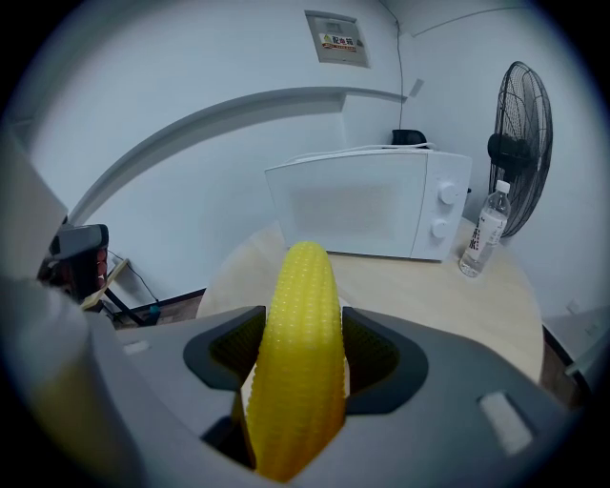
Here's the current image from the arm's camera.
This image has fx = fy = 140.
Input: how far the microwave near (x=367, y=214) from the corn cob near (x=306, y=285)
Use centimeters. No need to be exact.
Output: 27 centimetres.
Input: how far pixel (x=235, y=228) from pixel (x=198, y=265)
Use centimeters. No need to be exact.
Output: 58 centimetres.
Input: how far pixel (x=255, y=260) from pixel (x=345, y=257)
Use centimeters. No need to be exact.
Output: 29 centimetres.
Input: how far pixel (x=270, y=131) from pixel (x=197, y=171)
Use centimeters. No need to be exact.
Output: 62 centimetres.
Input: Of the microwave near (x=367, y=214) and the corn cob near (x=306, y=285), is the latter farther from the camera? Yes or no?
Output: No.
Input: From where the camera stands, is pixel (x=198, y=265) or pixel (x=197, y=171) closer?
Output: Pixel (x=197, y=171).
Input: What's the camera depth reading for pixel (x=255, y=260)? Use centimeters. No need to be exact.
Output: 47 centimetres.
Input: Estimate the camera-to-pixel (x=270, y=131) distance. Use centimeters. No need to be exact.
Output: 90 centimetres.
